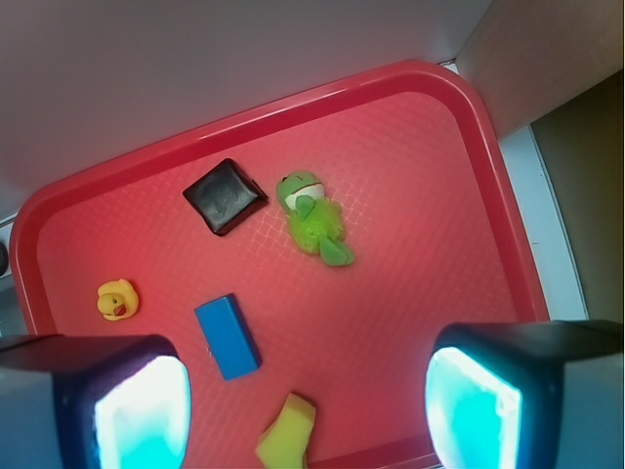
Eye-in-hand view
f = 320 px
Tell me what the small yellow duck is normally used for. It is normally used as a toy, often in the bath.
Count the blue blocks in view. There is one blue block.
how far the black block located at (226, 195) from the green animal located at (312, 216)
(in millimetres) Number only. 68
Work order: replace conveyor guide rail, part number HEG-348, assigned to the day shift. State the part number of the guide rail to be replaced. HEG-348
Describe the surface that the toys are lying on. A red plastic tray
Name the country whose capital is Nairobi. Kenya
